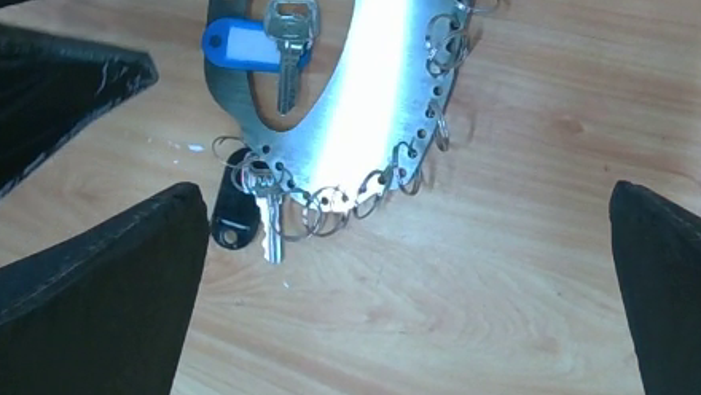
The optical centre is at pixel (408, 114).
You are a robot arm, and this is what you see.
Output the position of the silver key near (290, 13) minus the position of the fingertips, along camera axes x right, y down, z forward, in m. (-0.048, -0.064, 0.161)
